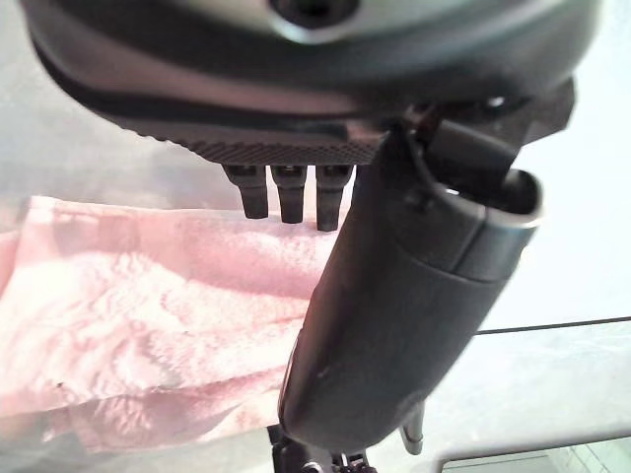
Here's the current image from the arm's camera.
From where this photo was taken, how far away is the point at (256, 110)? approx. 58mm
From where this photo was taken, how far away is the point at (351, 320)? approx. 66mm
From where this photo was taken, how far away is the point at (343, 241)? approx. 67mm
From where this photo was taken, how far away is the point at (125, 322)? approx. 210mm
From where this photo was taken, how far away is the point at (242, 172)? approx. 150mm
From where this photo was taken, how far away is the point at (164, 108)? approx. 59mm
